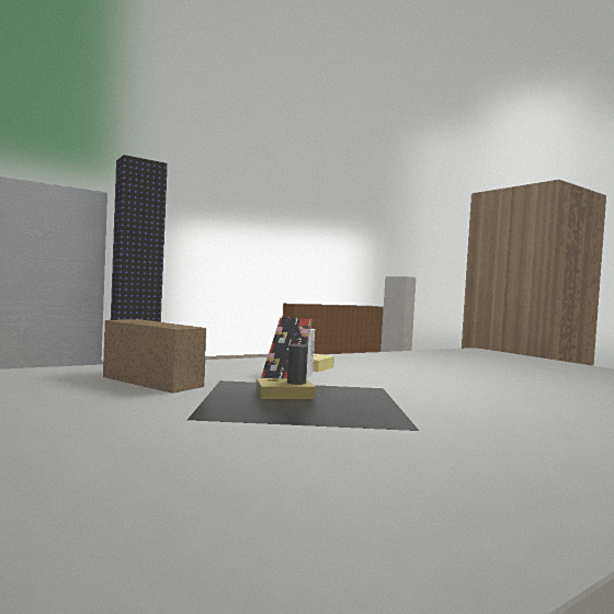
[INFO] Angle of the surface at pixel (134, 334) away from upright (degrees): 0
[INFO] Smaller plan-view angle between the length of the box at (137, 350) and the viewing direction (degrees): 58
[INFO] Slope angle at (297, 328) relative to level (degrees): 46
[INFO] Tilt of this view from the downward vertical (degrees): 88
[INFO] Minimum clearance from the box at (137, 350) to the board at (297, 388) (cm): 8.5
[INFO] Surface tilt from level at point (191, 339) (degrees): 90
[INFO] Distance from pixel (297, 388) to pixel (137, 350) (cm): 26.8
